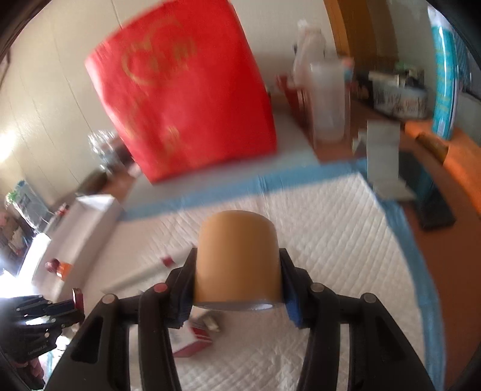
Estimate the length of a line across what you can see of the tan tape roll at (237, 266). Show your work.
Physical size ≈ 4.3 cm
Edges: (196, 260), (279, 260)
Size in pixels = 279 − 196 = 83 px
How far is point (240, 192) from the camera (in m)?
0.266
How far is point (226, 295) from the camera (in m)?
0.074
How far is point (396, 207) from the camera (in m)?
0.161
